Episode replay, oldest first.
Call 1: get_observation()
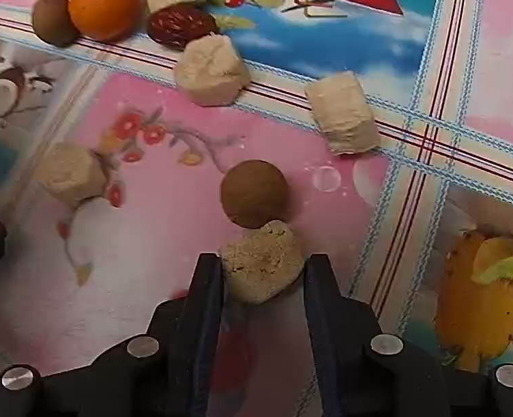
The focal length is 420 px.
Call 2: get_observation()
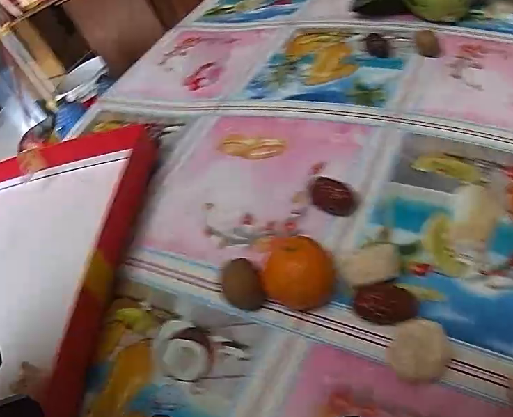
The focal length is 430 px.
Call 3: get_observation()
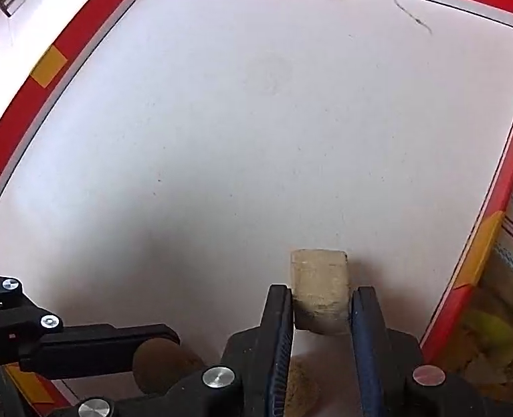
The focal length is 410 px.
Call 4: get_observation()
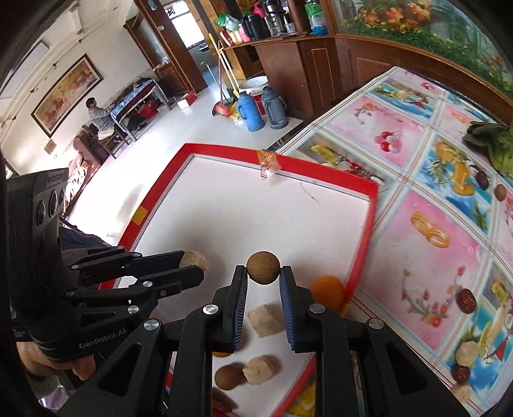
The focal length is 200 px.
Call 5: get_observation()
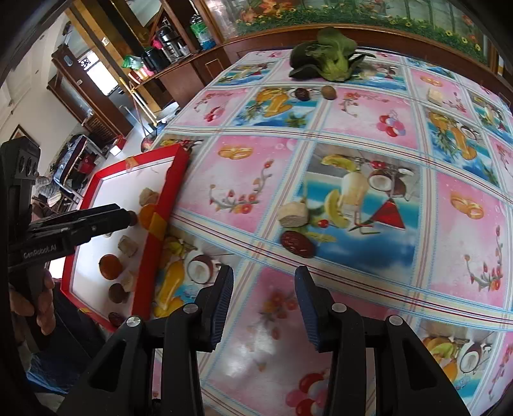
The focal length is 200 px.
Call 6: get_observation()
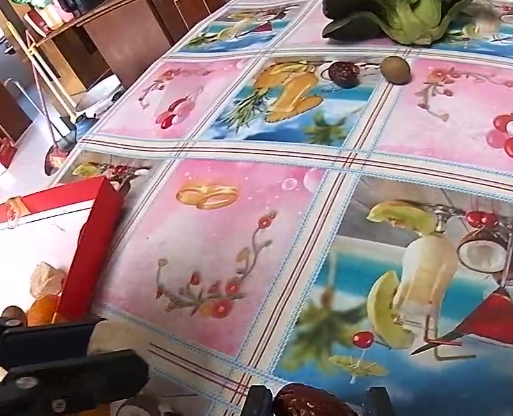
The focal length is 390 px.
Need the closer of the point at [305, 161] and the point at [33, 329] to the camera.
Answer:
point at [33, 329]
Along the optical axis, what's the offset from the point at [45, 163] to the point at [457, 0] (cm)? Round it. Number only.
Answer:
-195
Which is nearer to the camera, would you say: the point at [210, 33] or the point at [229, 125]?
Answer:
point at [229, 125]
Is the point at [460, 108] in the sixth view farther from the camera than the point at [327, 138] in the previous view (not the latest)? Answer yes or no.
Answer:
Yes.
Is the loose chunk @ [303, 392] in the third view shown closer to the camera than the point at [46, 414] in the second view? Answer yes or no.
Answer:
Yes.
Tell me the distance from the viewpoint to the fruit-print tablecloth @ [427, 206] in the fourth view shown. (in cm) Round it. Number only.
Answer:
16
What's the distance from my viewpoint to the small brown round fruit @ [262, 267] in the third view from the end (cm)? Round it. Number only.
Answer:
11
